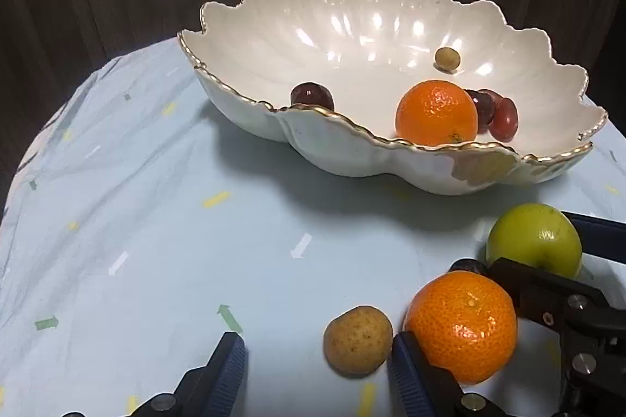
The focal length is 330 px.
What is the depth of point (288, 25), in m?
0.238
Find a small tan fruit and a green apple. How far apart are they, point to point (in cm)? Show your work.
Small tan fruit: pixel (358, 340), depth ≈ 11.4 cm
Green apple: pixel (533, 242), depth ≈ 11.7 cm
Offset in the image plane ≈ 8.3 cm
Depth offset = 11.7 - 11.4 = 0.3 cm
Distance = √(offset in the image plane² + depth offset²) = √(8.3² + 0.3²) = 8.3 cm
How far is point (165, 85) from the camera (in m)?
0.238
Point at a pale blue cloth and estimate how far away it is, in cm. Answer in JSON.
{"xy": [150, 255], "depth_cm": 15.2}
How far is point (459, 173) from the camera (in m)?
0.123
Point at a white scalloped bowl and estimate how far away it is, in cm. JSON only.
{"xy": [236, 66], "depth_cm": 19.7}
